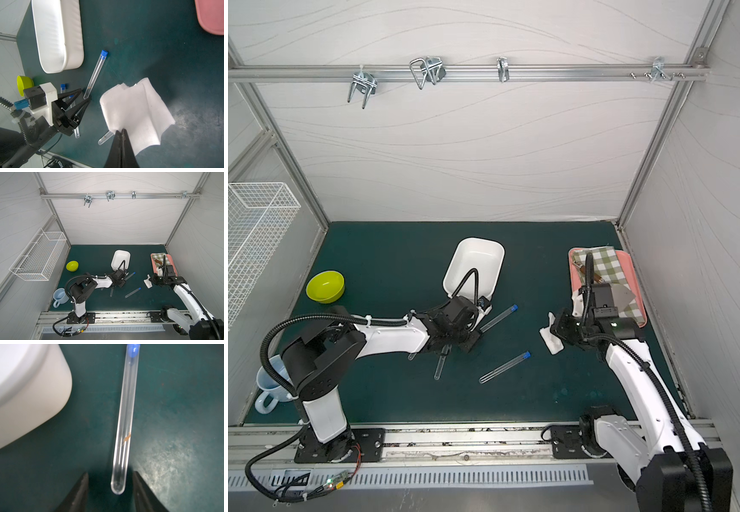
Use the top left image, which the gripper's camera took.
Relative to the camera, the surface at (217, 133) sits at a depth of 134 mm.
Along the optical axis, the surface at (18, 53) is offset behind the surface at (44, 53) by 371 mm.
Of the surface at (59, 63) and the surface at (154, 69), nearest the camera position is the surface at (154, 69).
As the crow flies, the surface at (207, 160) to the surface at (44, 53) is 480 mm.
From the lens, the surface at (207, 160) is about 146 mm away.
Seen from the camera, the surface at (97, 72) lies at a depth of 278 mm.
